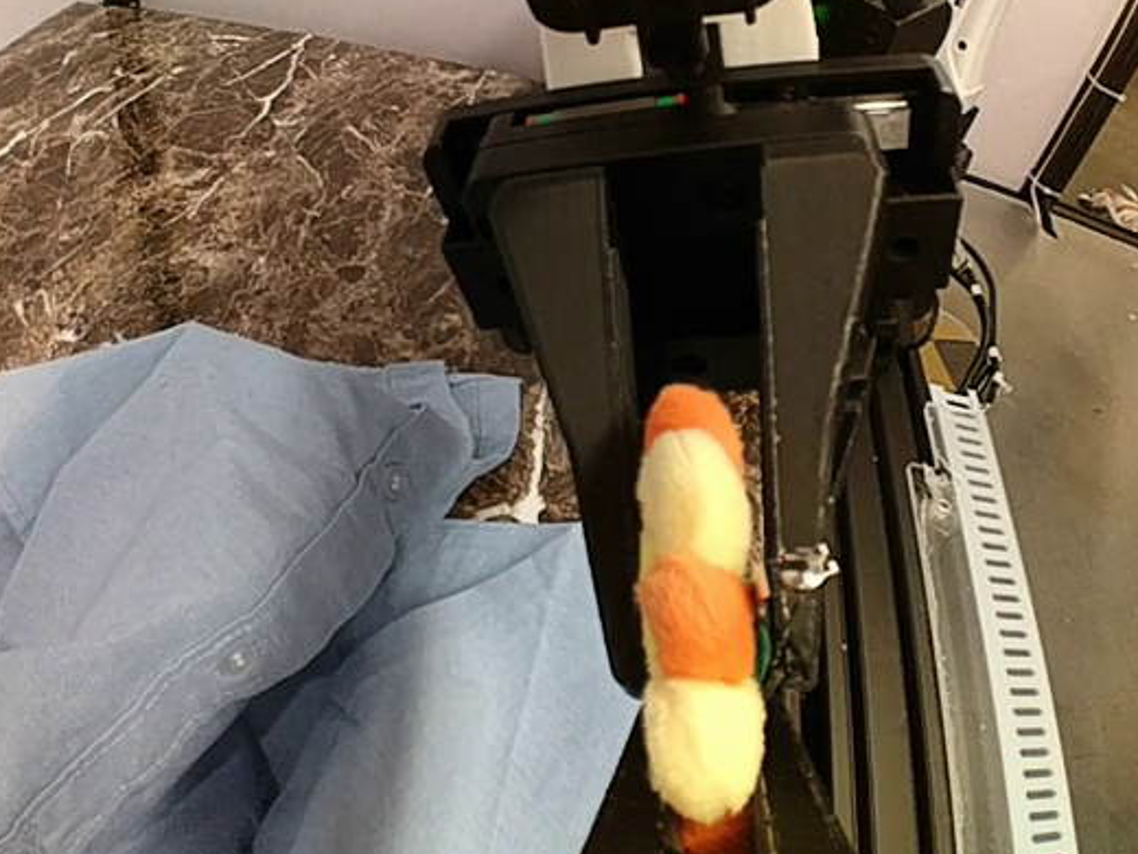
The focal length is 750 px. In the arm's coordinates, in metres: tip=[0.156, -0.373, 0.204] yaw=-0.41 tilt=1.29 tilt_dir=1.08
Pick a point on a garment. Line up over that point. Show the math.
Garment: pixel (263, 664)
Spot straight below the gripper: (695, 736)
Error right in the picture ≈ -0.091 m
Error up in the picture ≈ 0.034 m
Picture right, in the arm's axes = (cos(yaw), sin(yaw)) = (cos(-0.41), sin(-0.41)) = (0.917, -0.399)
Picture up, in the arm's axes = (-sin(yaw), cos(yaw)) = (0.399, 0.917)
Move = error right × picture right + error up × picture up = -0.091 × (0.917, -0.399) + 0.034 × (0.399, 0.917) = (-0.070, 0.067) m
Target = tip + move = (0.156, -0.373) + (-0.070, 0.067) = (0.086, -0.306) m
Length of the move = √((-0.070)² + 0.067²) = 0.097 m
Lined up before moving (within 0.02 m)? 0.097 ≥ 0.02, so no
